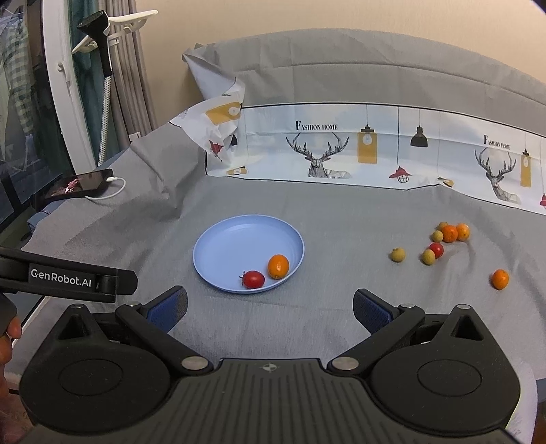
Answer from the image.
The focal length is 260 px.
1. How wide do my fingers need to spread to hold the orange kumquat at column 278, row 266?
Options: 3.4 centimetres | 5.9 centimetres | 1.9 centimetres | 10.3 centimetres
3.4 centimetres
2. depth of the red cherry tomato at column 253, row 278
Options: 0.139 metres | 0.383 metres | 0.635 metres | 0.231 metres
0.383 metres
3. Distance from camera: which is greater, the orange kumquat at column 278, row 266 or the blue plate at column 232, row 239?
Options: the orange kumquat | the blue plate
the blue plate
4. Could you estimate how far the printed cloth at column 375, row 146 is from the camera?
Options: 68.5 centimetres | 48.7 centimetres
68.5 centimetres
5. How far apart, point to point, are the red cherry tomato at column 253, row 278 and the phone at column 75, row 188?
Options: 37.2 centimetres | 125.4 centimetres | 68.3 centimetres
37.2 centimetres
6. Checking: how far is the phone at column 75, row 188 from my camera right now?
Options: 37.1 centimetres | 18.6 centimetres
37.1 centimetres
